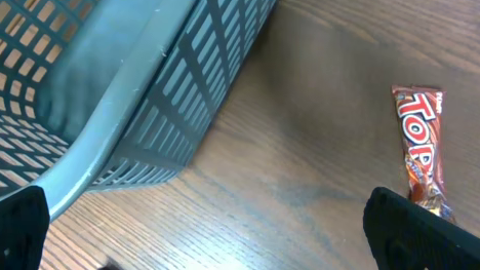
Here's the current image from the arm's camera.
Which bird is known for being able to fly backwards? The hummingbird is known for being able to fly backwards.
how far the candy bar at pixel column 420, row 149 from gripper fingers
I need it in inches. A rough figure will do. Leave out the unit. 13
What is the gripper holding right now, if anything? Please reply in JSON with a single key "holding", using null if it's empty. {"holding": null}
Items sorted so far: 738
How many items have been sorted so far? So far, 738 items have been sorted.
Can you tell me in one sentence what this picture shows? A blue-grey plastic basket with slotted sides sits on a wooden surface, with a small red and brown wrapped packet lying to its right and dark gripper fingers at the bottom corners.
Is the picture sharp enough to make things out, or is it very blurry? Fairly clear, slightly soft
